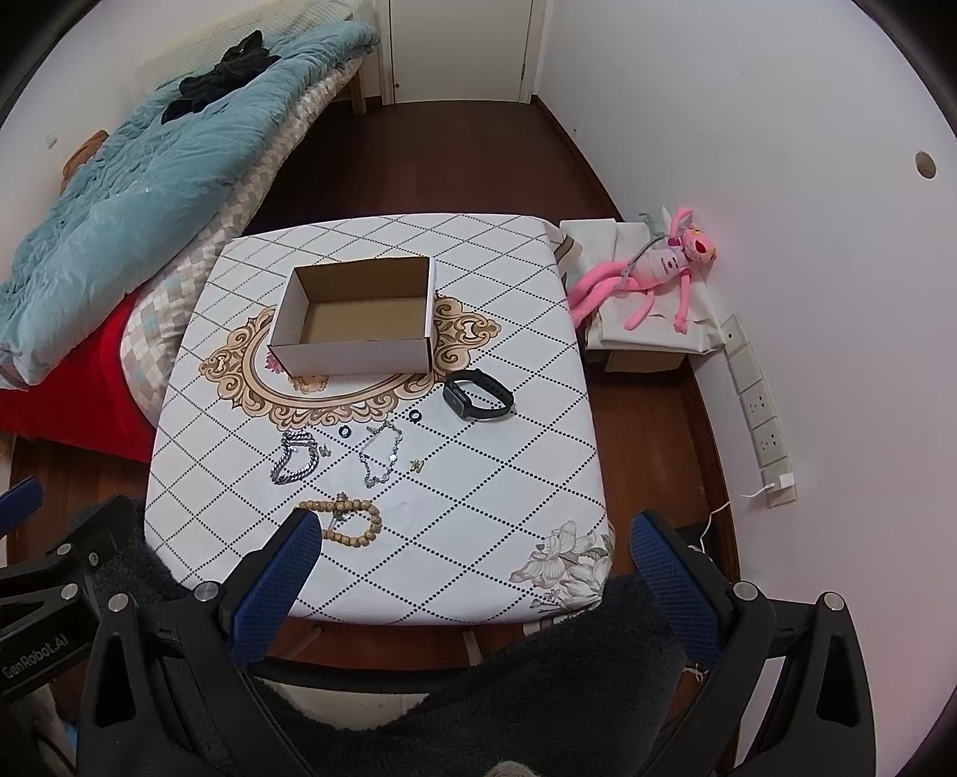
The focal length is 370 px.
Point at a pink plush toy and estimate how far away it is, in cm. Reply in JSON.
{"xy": [652, 268], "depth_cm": 77.8}
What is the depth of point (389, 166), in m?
1.324
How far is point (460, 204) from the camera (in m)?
1.222
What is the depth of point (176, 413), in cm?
37.4
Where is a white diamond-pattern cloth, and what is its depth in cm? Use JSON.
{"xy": [496, 527], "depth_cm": 35.3}
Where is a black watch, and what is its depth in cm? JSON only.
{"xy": [453, 395], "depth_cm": 37.4}
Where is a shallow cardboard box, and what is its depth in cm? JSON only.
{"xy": [360, 317], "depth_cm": 44.3}
